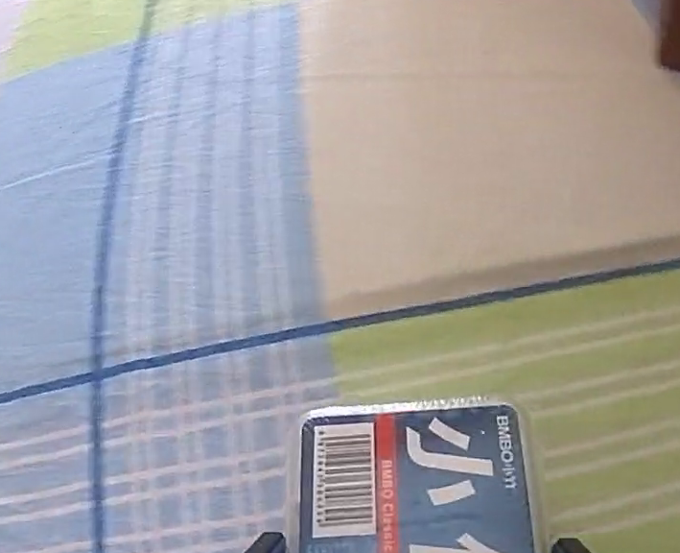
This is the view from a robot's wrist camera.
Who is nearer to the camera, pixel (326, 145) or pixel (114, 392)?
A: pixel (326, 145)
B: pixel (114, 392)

B

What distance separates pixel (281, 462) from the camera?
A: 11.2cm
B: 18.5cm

B

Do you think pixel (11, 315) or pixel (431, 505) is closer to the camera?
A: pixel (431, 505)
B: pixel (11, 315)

A

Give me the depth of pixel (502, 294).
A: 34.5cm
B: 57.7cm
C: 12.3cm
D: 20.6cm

D

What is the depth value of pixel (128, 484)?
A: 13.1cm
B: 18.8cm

B

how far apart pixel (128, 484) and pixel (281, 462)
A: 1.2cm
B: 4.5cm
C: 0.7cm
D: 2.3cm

B

